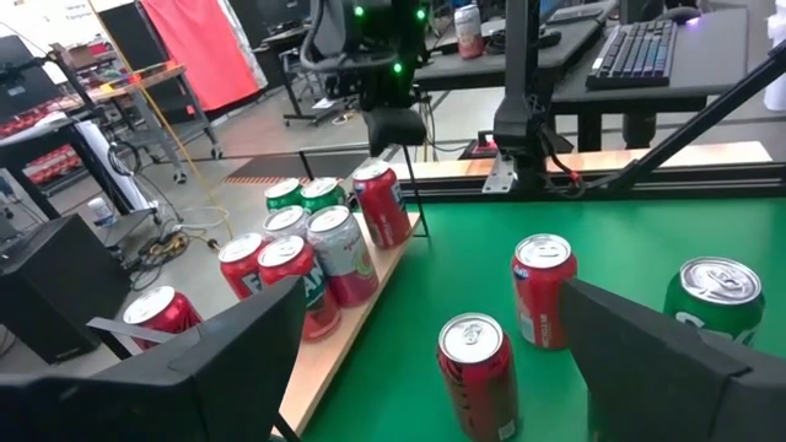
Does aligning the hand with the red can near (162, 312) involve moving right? Nope.
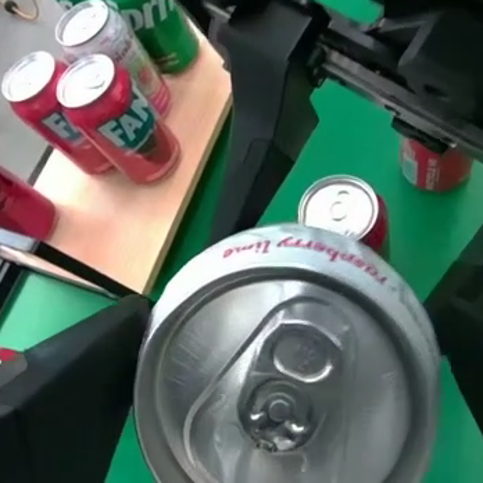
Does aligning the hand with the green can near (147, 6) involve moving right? Nope.
